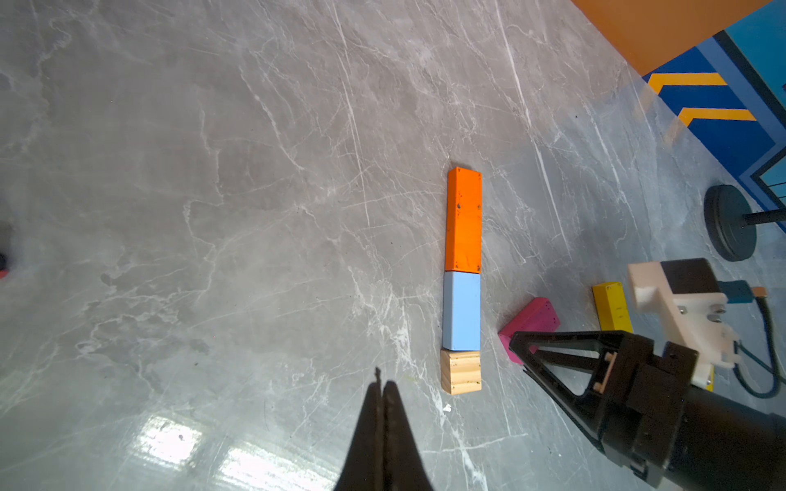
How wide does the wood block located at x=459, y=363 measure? About 3 centimetres
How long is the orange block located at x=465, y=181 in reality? About 9 centimetres
